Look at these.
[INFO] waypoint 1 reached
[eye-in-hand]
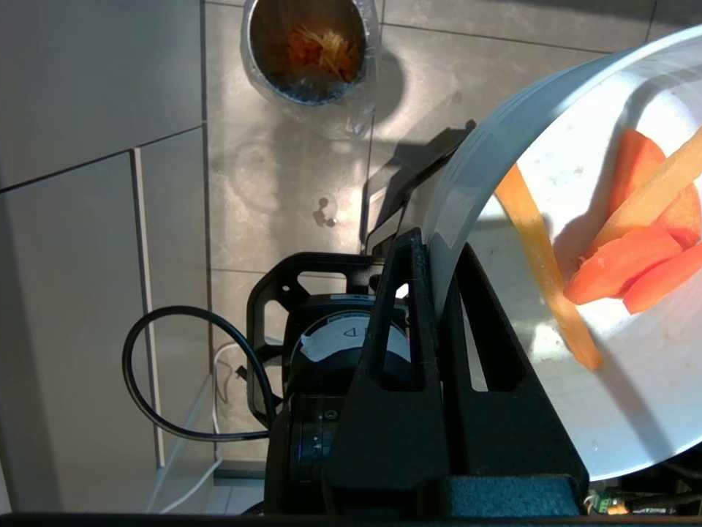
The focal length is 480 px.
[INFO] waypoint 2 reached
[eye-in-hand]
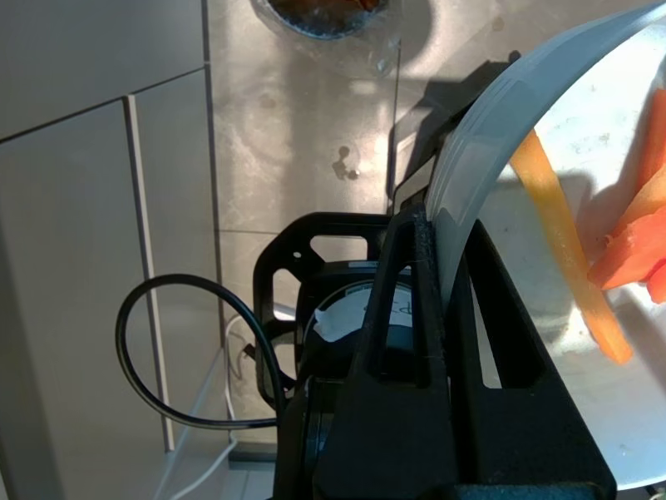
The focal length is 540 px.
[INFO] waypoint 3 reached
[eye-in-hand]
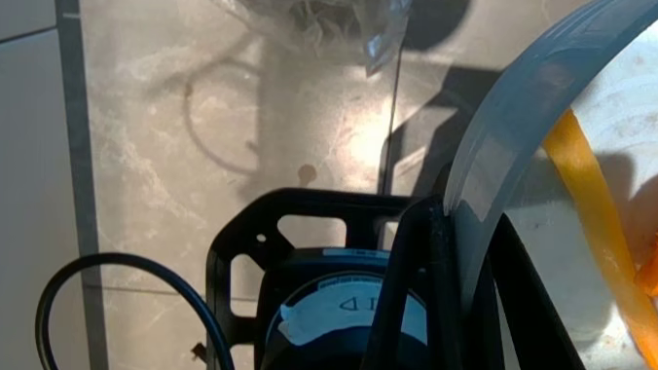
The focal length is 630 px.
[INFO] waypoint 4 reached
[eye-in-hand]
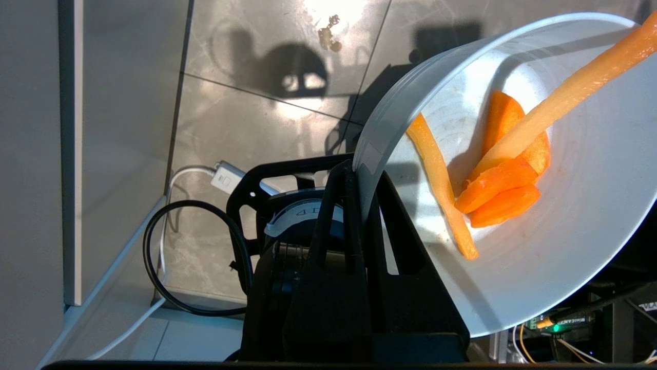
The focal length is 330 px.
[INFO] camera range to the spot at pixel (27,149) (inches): 10.0
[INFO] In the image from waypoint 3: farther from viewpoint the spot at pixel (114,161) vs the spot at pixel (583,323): spot at pixel (114,161)
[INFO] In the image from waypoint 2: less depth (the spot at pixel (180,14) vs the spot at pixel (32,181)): spot at pixel (32,181)
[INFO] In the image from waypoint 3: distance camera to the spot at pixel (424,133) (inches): 30.1
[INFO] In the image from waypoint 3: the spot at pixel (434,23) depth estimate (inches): 28.1
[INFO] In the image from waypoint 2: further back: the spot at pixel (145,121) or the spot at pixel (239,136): spot at pixel (239,136)
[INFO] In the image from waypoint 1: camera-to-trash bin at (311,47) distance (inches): 35.0
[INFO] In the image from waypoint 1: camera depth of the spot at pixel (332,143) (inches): 41.3
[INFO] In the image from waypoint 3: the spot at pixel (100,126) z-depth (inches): 30.8
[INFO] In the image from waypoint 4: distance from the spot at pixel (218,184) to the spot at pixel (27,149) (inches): 20.0
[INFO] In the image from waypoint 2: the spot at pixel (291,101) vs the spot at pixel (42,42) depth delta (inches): 21.5
